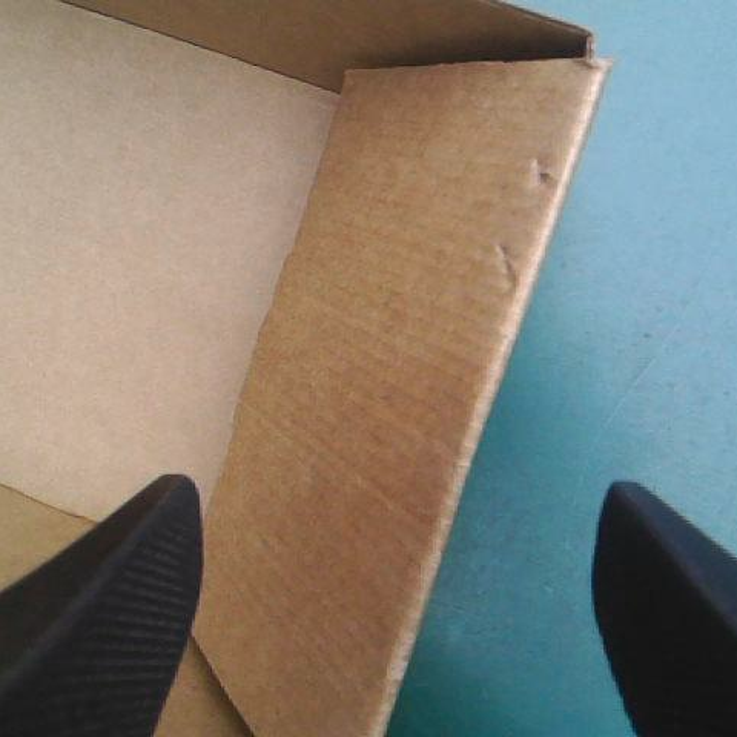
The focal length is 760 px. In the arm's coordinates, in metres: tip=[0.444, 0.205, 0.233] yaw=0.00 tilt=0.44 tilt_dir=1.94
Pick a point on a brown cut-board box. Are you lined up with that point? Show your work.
Brown cut-board box: pixel (223, 241)
Spot straight below the gripper: (421, 498)
Offset right in the picture ≈ -0.085 m
Offset up in the picture ≈ 0.069 m
Picture right, in the arm's axes = (cos(yaw), sin(yaw)) = (cos(0.00), sin(0.00)) = (1.000, 0.000)
Picture up, in the arm's axes = (-sin(yaw), cos(yaw)) = (0.000, 1.000)
Move = offset right × picture right + offset up × picture up = -0.085 × (1.000, 0.000) + 0.069 × (0.000, 1.000) = (-0.085, 0.069) m
Target = tip + move = (0.444, 0.205) + (-0.085, 0.069) = (0.359, 0.274) m
Distance to move = √((-0.085)² + 0.069²) = 0.109 m
Lined up (within 0.02 m)? 0.109 ≥ 0.02, so no
